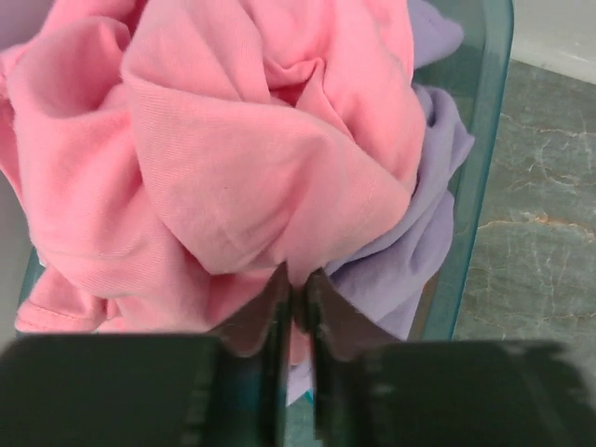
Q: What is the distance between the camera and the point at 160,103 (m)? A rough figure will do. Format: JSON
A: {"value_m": 0.11}
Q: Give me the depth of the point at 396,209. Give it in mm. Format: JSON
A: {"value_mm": 130}
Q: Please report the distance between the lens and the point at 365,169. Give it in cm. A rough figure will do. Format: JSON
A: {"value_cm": 12}
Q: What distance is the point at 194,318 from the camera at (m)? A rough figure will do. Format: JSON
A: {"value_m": 0.13}
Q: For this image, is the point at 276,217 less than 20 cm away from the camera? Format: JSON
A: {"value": true}
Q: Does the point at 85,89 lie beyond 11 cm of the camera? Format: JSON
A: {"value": true}
